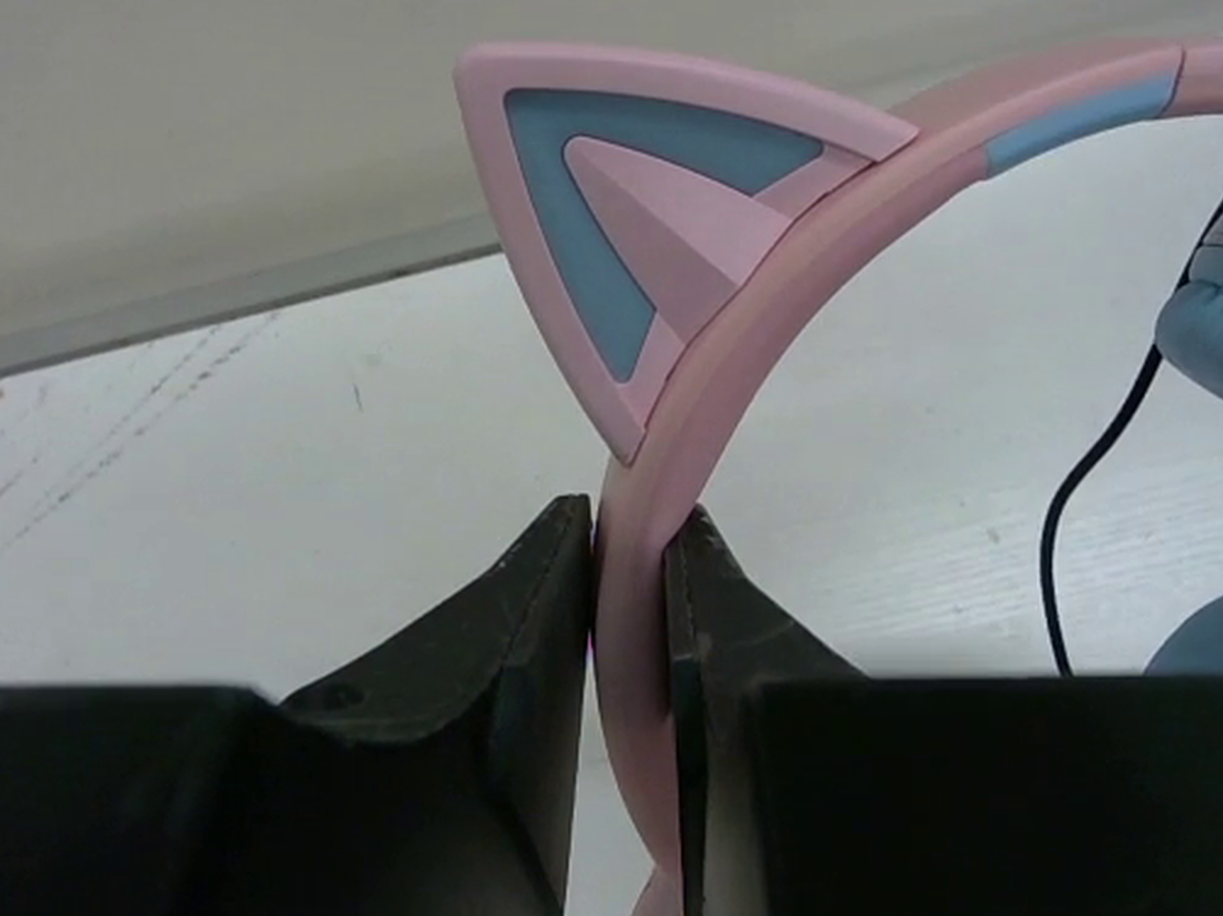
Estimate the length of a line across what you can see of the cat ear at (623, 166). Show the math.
True size ≈ 3.9 cm
Edges: (486, 46), (748, 277)
Apparent size = √((748 − 486)² + (277 − 46)²) = 349 px
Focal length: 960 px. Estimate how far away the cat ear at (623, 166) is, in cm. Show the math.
Distance = focal length × true size ÷ apparent size = 960 × 3.9 ÷ 349 = 10.7 cm
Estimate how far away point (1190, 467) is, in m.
0.427
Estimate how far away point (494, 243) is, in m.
0.535
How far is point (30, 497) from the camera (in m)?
0.524
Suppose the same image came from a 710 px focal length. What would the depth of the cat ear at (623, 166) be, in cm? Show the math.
Distance = focal length × true size ÷ apparent size = 710 × 3.9 ÷ 349 = 7.9 cm
